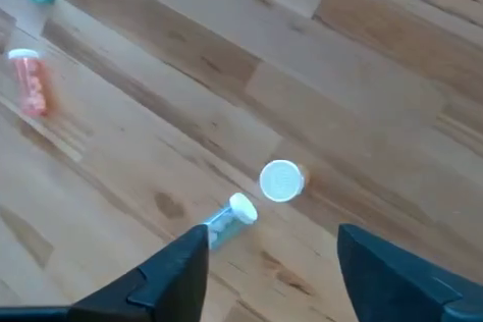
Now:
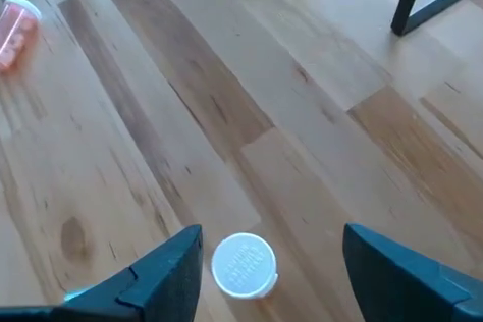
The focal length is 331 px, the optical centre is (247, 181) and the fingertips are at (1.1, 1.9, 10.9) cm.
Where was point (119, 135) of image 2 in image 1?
[154, 121]
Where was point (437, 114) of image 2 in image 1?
out of view
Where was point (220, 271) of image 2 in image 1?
[269, 192]
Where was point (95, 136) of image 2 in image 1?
[137, 130]
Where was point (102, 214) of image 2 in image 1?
[174, 181]
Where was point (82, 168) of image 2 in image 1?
[142, 157]
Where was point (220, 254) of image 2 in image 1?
[264, 180]
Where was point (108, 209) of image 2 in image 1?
[176, 176]
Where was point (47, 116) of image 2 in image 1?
[94, 130]
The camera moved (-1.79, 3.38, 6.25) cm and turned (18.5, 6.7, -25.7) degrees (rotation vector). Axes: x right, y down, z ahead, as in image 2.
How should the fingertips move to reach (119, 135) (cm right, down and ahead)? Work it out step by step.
Same point in image 1: (154, 121)
Lens distortion: small
Corrected for the turn = (154, 121) rotated by (-18.5, -6.7, 25.7) degrees = (127, 182)
Shift in y = 182 - 135 = 47 px
Pixels from centre = 182 - 181 = 1 px
Depth = (focal length × move down - pixels from centre × move ahead) / shift = (331 × 3.38 - 1 × 6.25) / 47 = (1118.78 - 6.25) / 47 = 1112.53 / 47 = 23.7 cm
Right of the camera = (x - centre x) × depth / focal length = (119 - 247) × 23.7 / 331 = -9.2 cm
Down from the camera = (y - centre y) × depth / focal length = (135 - 181) × 23.7 / 331 = -3.3 cm
Offset = (right, down, depth) - fingertips = (-9.2, -3.3, 23.7) - (1.1, 1.9, 10.9) = (-10.3, -5.2, 12.8) cm
If I closed now, would that point be between the fingertips? no
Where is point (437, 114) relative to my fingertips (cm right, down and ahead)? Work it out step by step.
Same point in image 1: out of view, so can't triangulate
Depth ≈ 21.8 cm
Right of the camera ≈ 12.7 cm
Down from the camera ≈ -4.4 cm
Offset = (right, down, depth) - fingertips = (12.7, -4.4, 21.8) - (1.1, 1.9, 10.9) = (11.6, -6.3, 10.9) cm
If I closed now, would that point be between the fingertips? no
